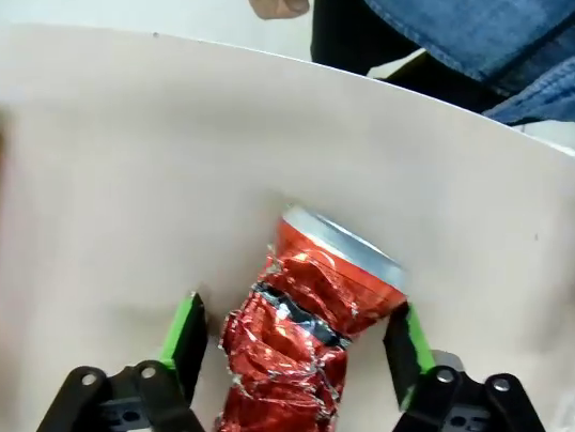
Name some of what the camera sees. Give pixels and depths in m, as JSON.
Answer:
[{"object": "crushed red can", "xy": [304, 356], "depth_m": 0.121}]

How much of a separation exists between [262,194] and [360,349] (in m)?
0.08

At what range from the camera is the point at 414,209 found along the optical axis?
159 millimetres

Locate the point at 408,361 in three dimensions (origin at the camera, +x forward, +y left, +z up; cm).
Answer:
(11.5, -4.0, -4.7)

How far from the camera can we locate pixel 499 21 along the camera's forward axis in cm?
16.5

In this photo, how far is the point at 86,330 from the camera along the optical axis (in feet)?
0.50

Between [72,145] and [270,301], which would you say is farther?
[72,145]

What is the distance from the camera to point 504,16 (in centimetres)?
16.0

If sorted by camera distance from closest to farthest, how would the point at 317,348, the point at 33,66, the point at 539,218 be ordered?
the point at 317,348 → the point at 33,66 → the point at 539,218

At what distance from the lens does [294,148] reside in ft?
0.50

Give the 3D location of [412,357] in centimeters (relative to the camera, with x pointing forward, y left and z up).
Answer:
(11.4, -4.0, -4.5)

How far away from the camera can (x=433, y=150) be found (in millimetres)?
158

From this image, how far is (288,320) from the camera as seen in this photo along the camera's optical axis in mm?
122

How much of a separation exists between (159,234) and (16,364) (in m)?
0.10

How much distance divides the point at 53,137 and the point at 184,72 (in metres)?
0.06

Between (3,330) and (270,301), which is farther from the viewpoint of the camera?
(3,330)

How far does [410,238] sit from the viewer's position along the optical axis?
0.16 meters

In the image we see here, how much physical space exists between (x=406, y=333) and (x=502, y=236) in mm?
77
